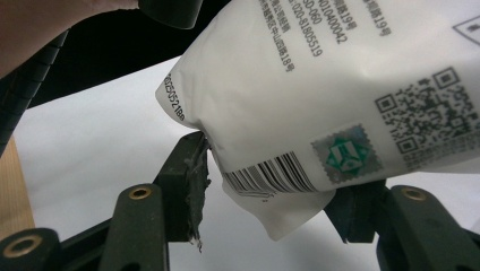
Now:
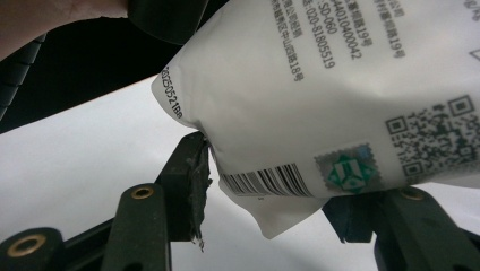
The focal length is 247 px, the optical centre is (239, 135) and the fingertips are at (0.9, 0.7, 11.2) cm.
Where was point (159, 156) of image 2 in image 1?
[174, 130]
